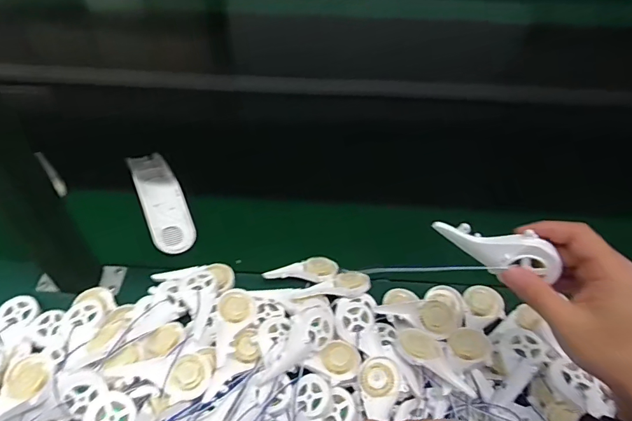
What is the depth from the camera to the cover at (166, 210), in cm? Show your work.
Opposite edges: (148, 155), (180, 254)
Physical size across the view ~ 14.4 cm
Apparent size = sqrt((180 - 148)**2 + (254 - 155)**2) = 104 px
Focal length ~ 430 px
Depth = focal length * physical size / apparent size = 430 * 14.4 / 104 = 59.5 cm
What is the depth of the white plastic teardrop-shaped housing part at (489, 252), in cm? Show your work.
Opposite edges: (431, 227), (557, 250)
Physical size across the view ~ 9.9 cm
Apparent size = sqrt((557 - 431)**2 + (250 - 227)**2) = 128 px
Depth = focal length * physical size / apparent size = 430 * 9.9 / 128 = 33.3 cm
